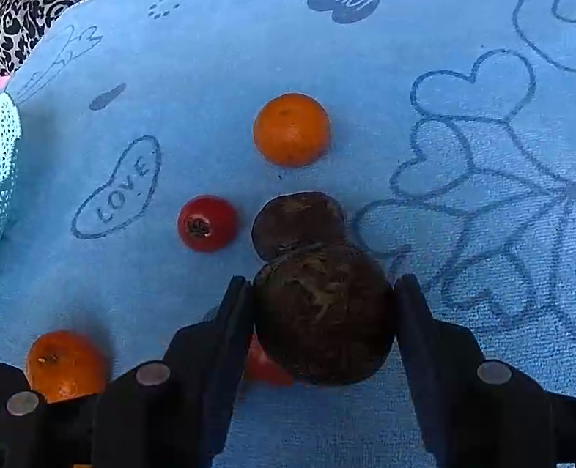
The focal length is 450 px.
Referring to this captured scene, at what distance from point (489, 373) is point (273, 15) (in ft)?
1.156

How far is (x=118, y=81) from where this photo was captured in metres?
0.363

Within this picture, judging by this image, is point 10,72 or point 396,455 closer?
point 396,455

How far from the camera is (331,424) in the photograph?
0.505 feet

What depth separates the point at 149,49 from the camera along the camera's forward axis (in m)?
0.385

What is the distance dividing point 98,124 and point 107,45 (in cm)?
15.3

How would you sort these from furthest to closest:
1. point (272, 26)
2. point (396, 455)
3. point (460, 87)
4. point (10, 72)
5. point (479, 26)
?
point (10, 72) → point (272, 26) → point (479, 26) → point (460, 87) → point (396, 455)

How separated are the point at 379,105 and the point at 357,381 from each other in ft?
0.569

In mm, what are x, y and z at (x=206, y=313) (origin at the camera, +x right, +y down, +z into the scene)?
(-37, 36, 200)

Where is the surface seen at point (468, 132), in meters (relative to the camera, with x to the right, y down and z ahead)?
(0.092, -0.050, 0.214)

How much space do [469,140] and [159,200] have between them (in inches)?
6.83

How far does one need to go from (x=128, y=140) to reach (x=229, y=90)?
8.0 centimetres

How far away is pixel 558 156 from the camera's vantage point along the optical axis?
0.188 meters

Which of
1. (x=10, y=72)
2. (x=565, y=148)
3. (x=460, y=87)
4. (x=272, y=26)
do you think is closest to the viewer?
(x=565, y=148)

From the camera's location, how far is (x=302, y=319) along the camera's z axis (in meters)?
0.114

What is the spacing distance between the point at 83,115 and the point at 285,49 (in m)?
0.178

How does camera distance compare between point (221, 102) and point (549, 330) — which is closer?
point (549, 330)

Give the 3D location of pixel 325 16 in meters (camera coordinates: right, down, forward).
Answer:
(0.029, -0.173, 0.330)

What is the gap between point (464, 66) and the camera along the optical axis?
243mm

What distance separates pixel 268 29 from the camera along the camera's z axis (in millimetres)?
339

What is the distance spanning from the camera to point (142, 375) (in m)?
0.081

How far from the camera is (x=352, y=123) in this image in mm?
245

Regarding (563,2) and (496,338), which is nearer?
(496,338)
